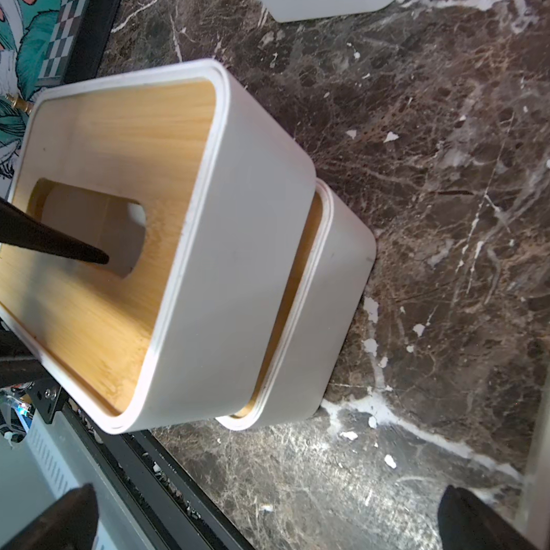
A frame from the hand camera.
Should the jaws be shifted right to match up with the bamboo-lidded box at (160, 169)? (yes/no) no
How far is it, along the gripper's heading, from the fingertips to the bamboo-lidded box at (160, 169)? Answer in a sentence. The gripper's remaining advance to be level with the bamboo-lidded box at (160, 169) is 0.068 metres.
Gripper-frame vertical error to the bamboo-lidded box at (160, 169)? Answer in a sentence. In the gripper's frame, the bamboo-lidded box at (160, 169) sits relative to its pointing line, up or down, at 0.072 metres up.
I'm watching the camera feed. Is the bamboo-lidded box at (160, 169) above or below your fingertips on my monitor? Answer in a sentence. In the photo, the bamboo-lidded box at (160, 169) is above the fingertips.
